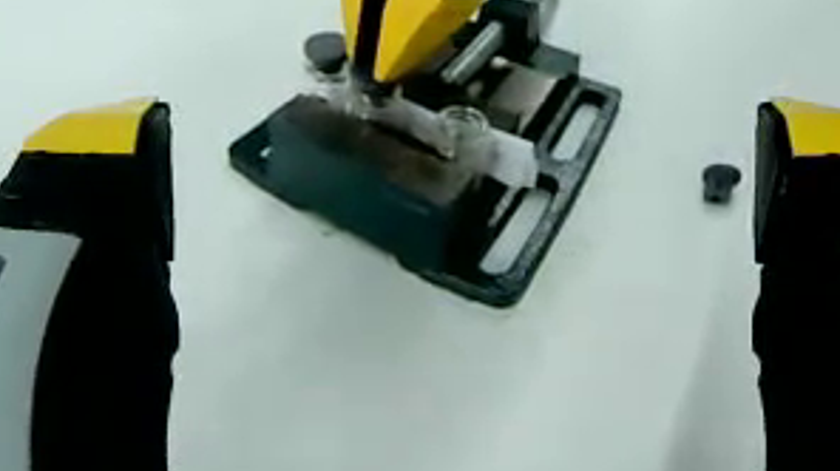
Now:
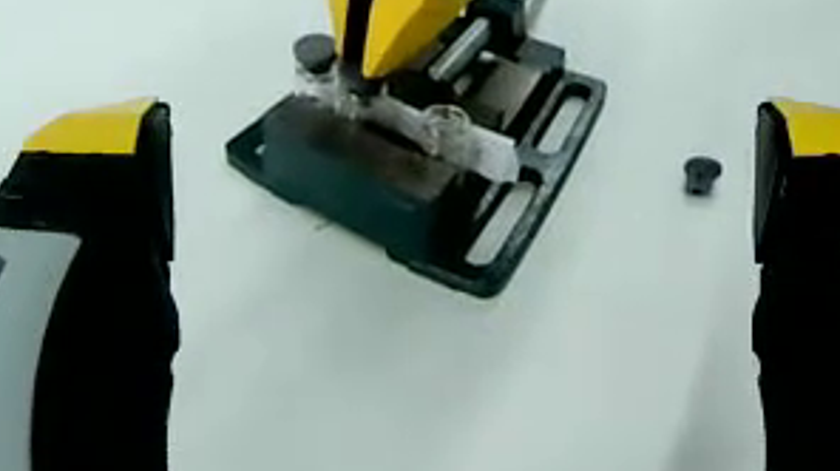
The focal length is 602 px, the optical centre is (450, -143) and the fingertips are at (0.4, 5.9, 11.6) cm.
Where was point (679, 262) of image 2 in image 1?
[694, 270]
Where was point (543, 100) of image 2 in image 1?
[558, 106]
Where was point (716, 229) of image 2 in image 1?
[729, 235]
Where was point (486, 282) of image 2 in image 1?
[501, 291]
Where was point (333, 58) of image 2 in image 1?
[344, 58]
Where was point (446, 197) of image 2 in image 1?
[462, 201]
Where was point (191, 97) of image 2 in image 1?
[190, 98]
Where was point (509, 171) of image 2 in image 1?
[526, 176]
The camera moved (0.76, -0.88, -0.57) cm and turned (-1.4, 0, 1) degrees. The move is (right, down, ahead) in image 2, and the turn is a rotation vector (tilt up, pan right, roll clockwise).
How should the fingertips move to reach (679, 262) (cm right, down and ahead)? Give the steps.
Match in image 1: (694, 270)
Lens distortion: too large to triangulate
Depth ≈ 20.3 cm
Right of the camera ≈ 9.9 cm
Down from the camera ≈ 17.5 cm
Offset = (right, down, depth) - fingertips = (9.9, 17.5, 20.3) - (0.4, 5.9, 11.6) = (9.5, 11.6, 8.7) cm
Would closing now pinch that exact spot? no
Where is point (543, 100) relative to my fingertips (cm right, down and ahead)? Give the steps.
Match in image 1: (558, 106)
Lens distortion: too large to triangulate
Depth ≈ 29.4 cm
Right of the camera ≈ 4.9 cm
Down from the camera ≈ 12.7 cm
Offset = (right, down, depth) - fingertips = (4.9, 12.7, 29.4) - (0.4, 5.9, 11.6) = (4.5, 6.8, 17.8) cm
Would closing now pinch that exact spot? no
